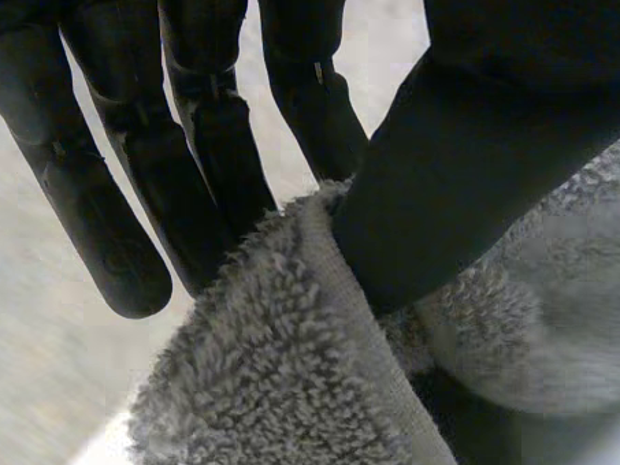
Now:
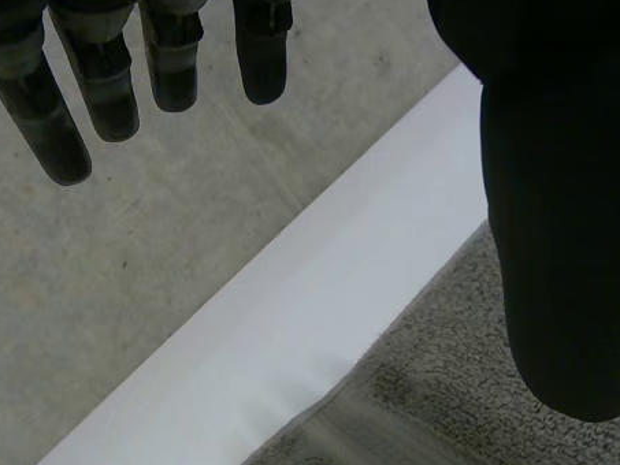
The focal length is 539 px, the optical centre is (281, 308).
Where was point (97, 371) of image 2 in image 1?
[51, 450]
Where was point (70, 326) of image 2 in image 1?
[19, 407]
